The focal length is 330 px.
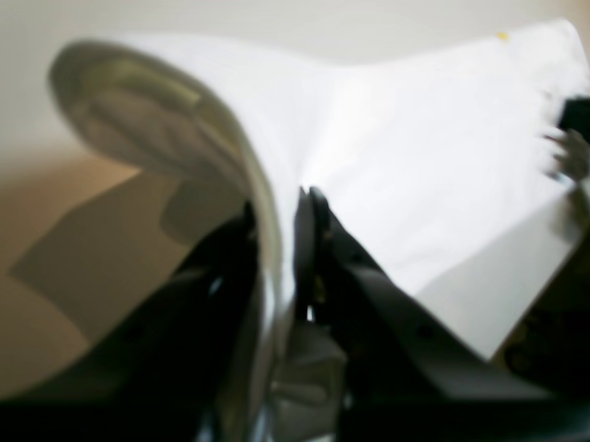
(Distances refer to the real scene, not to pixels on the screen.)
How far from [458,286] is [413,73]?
0.189 meters

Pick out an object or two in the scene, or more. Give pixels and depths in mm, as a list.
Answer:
- shirt (437, 171): 289 mm

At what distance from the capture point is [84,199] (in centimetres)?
16.7

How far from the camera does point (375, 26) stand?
0.966 feet

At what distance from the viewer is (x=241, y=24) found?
22.9cm

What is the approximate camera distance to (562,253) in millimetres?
383

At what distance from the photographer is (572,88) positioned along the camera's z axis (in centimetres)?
46.7

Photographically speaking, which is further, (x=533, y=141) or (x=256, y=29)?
(x=533, y=141)

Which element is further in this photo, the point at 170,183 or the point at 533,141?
the point at 533,141

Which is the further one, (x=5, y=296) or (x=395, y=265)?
(x=395, y=265)

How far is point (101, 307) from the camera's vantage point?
161mm

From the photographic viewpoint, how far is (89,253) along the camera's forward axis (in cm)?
16.3

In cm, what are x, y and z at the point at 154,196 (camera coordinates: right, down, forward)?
(-7.8, -1.4, 18.3)

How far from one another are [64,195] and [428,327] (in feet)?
0.573

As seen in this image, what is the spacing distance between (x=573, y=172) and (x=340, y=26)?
356mm

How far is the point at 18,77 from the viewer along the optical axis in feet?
0.533

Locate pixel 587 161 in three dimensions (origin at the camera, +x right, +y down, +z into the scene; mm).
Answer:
(374, -76, 435)
